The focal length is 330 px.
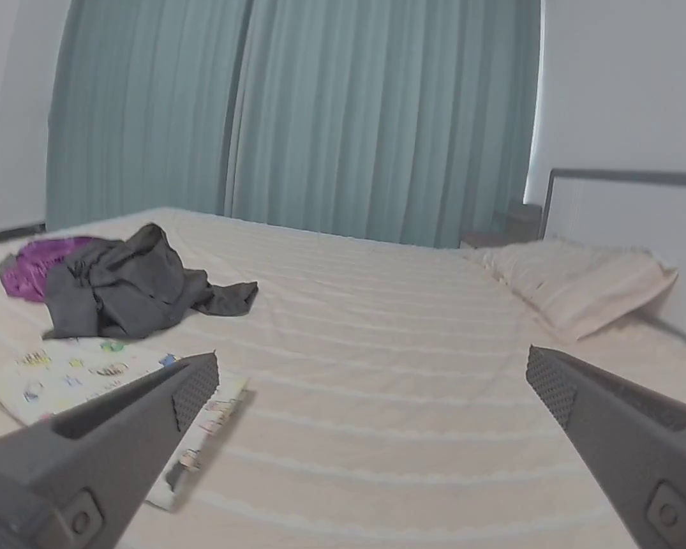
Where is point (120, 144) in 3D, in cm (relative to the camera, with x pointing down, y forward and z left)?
(-77.6, 183.5, 149.6)

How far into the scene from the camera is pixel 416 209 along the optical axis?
1823mm

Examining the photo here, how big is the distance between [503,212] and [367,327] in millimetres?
1477

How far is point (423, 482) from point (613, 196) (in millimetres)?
1175

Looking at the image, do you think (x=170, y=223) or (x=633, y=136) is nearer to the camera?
(x=633, y=136)

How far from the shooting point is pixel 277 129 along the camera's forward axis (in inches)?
68.02

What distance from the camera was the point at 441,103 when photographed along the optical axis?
63.47 inches

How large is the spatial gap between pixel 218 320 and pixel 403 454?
0.44 m

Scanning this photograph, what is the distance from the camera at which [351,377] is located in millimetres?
560

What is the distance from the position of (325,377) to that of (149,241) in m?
0.49

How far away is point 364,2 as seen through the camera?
1.44 metres

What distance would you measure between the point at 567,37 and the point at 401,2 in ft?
3.12

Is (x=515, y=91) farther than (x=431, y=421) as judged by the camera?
Yes

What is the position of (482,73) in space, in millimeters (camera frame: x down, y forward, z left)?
(-1107, 1534, -800)

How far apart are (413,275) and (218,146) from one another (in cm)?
140.0

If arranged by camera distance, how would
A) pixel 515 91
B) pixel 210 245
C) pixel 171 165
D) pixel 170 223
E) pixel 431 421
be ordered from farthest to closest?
1. pixel 171 165
2. pixel 515 91
3. pixel 170 223
4. pixel 210 245
5. pixel 431 421

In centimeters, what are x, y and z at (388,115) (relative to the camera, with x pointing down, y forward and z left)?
(-86.6, 165.7, -25.1)

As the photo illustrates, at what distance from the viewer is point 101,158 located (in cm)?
187.5

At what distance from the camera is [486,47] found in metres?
1.48

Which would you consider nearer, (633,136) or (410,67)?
(633,136)

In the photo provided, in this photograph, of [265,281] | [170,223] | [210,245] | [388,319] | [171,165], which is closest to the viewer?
[388,319]

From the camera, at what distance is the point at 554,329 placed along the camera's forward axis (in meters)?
0.75

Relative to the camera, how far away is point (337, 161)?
1763 mm
